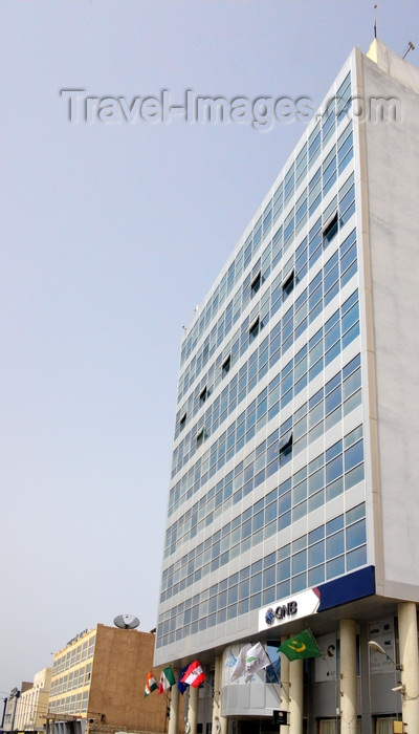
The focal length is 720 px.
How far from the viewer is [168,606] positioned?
62.3 metres

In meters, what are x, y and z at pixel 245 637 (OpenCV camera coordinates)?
(2.19, 16.35, 43.94)

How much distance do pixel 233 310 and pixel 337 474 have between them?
1043 inches

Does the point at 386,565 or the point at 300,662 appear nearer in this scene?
the point at 386,565

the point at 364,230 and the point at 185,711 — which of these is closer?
the point at 364,230

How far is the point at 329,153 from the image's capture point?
1789 inches

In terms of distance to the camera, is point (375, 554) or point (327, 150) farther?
point (327, 150)

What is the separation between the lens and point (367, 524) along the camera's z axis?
32.6 m

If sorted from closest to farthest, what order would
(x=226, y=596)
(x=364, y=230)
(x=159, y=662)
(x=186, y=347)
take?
(x=364, y=230), (x=226, y=596), (x=159, y=662), (x=186, y=347)

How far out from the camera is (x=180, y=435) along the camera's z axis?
7100 centimetres

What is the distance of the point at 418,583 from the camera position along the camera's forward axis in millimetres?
32312

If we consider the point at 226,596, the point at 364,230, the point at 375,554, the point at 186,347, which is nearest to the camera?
the point at 375,554

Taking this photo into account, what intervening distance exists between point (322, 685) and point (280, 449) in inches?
528

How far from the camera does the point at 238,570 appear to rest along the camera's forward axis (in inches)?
1881

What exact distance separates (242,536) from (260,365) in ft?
39.1

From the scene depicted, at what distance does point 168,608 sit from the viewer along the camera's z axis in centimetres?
6212

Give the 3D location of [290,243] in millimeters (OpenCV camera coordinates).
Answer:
(5561, -8431, 49656)

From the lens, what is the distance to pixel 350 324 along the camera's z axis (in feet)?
126

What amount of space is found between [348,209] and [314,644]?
23.6 m

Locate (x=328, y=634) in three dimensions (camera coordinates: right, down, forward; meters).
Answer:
(6.39, 14.39, 38.97)

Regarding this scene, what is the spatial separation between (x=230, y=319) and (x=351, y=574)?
31.2 m

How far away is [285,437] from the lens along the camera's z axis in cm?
4419

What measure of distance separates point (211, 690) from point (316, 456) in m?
26.3
